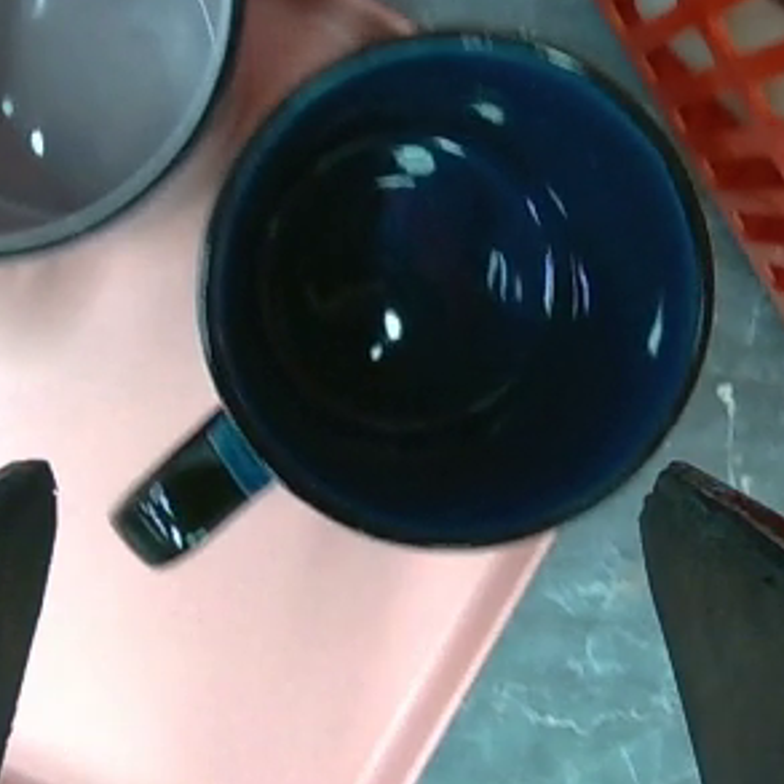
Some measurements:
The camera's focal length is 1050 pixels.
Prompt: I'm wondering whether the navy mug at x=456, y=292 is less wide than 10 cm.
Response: yes

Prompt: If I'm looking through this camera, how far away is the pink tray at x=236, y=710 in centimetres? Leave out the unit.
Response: 27.0

